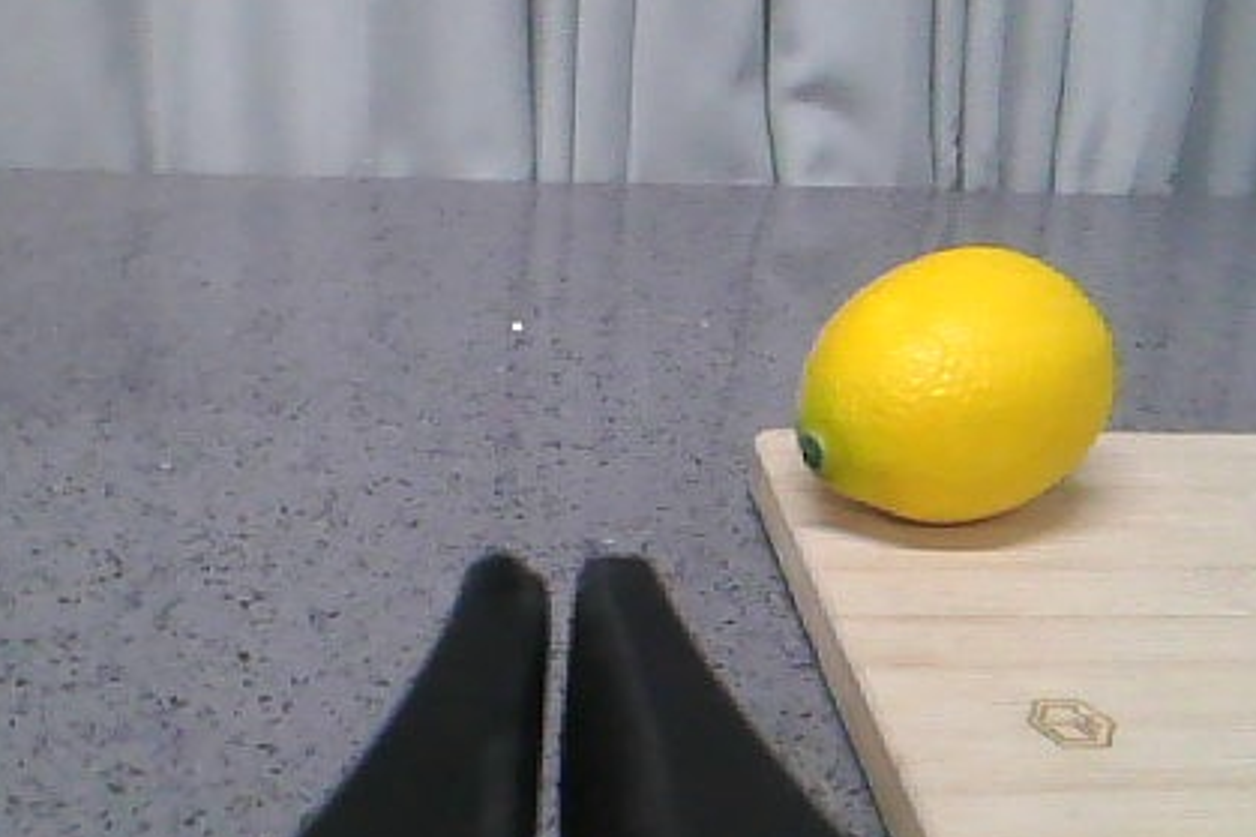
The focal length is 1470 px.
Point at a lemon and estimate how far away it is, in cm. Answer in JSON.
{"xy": [957, 385], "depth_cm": 35.2}
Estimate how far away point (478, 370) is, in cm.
50.9
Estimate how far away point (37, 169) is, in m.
0.720
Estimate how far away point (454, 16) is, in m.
0.712
